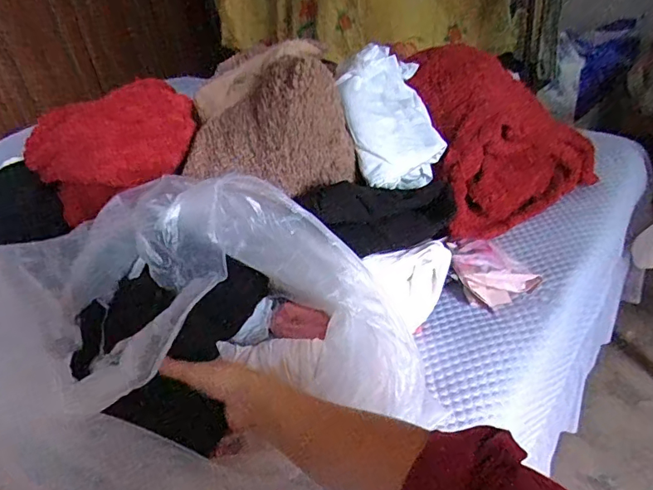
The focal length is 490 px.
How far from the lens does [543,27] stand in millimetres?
1394

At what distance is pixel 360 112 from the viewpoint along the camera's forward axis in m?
0.764

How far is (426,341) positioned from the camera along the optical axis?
2.329ft

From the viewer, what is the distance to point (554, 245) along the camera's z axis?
0.862m

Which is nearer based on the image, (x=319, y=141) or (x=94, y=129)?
(x=319, y=141)

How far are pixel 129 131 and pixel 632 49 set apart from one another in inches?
62.33

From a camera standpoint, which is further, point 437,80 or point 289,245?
point 437,80

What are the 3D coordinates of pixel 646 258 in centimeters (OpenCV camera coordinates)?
(71.4, 3.0, 108.5)

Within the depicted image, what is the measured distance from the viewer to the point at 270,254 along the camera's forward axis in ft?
1.909

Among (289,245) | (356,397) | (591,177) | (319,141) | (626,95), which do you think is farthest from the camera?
(626,95)

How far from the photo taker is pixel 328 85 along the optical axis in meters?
0.657

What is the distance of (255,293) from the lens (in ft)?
2.472

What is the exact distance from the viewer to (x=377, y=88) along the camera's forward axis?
0.790 m

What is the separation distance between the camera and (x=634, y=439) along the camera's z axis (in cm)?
106.8

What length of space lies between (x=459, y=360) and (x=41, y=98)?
213.1cm

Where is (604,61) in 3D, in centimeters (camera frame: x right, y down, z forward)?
(97.8, -64.5, 171.3)

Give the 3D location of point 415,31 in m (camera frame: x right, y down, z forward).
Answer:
(0.297, -0.713, 1.627)

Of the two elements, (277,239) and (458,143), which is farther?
(458,143)

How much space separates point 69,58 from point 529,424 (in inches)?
89.41

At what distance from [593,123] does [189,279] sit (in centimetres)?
180.8

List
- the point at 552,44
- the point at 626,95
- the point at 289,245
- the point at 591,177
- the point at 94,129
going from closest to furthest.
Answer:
the point at 289,245 → the point at 94,129 → the point at 591,177 → the point at 552,44 → the point at 626,95

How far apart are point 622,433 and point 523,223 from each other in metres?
0.572

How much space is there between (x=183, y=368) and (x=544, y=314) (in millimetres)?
518
